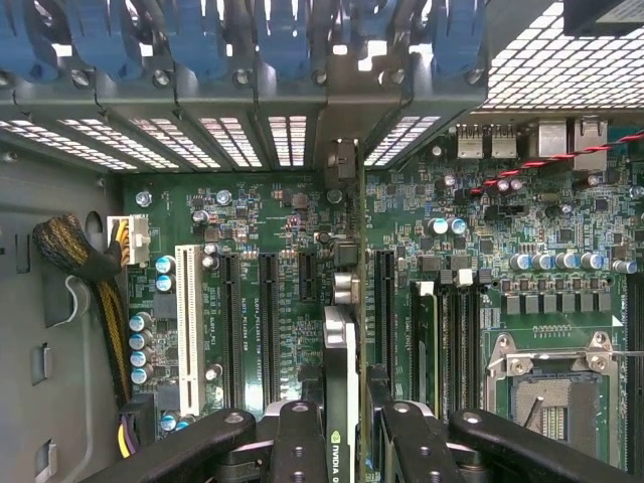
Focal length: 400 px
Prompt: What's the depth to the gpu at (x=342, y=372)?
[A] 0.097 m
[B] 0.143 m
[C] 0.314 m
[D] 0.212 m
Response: B

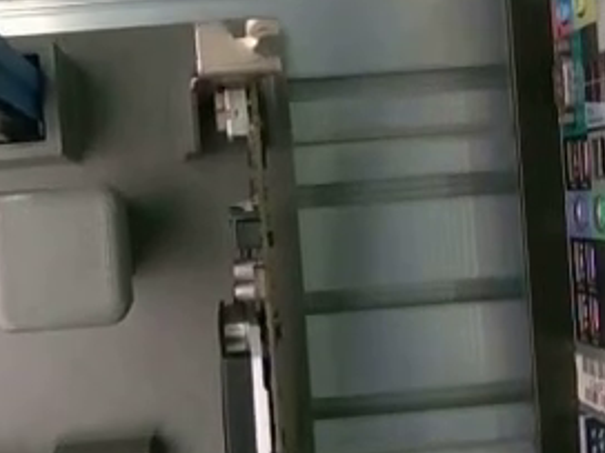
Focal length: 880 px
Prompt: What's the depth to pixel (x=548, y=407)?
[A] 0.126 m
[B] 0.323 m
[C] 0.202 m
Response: B

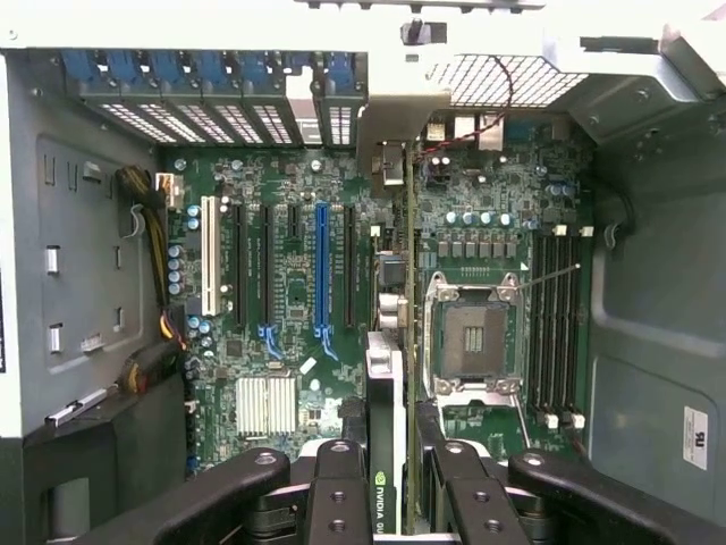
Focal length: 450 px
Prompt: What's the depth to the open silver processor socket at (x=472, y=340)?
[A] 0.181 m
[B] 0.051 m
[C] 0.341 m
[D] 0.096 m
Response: C

